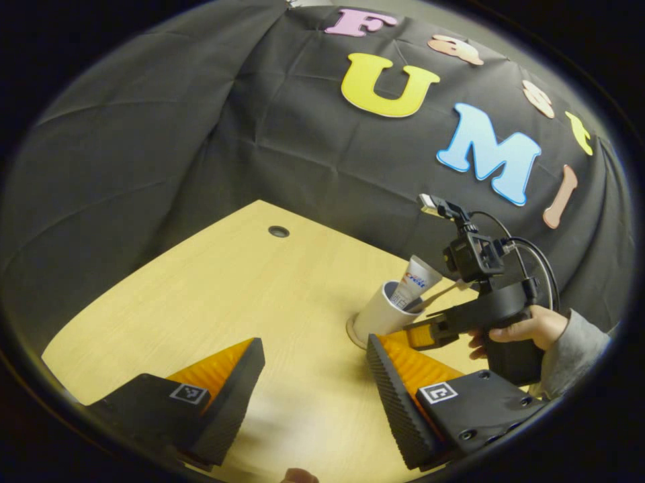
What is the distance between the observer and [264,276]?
1.426 feet

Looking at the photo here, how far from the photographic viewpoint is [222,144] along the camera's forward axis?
0.795m

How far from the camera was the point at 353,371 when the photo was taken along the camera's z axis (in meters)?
0.286

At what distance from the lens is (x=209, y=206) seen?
2.940ft

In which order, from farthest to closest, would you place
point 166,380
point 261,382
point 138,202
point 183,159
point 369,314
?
point 183,159 > point 138,202 > point 369,314 > point 261,382 > point 166,380

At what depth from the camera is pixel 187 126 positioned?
0.609 metres

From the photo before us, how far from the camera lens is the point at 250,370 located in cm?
10.2

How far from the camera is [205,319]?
28.6cm

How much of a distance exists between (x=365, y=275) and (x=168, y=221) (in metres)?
0.867

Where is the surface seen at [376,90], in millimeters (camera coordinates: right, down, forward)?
(213, -666, 615)

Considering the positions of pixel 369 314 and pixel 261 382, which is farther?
pixel 369 314

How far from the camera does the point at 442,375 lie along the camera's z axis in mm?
77

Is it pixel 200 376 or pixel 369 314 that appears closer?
pixel 200 376

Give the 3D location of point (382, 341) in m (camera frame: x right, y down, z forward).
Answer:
(0.042, 0.077, 0.129)

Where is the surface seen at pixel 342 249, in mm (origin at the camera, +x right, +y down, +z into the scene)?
(61, 29, 659)

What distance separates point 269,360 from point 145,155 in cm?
80.1

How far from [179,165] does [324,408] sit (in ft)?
3.261

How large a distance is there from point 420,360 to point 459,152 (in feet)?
2.764

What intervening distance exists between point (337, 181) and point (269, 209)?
0.277 metres

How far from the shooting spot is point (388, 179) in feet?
2.401

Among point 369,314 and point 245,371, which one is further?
point 369,314

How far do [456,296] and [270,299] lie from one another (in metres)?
0.643

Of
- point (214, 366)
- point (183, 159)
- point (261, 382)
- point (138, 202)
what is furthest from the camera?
point (183, 159)
